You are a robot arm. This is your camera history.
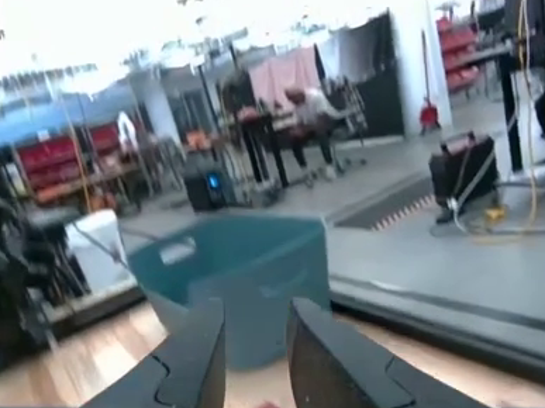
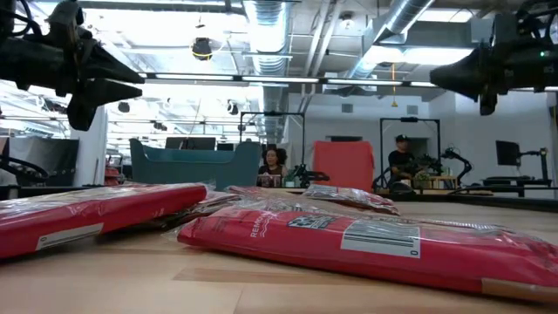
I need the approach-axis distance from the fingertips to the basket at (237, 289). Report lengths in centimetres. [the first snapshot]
32.5
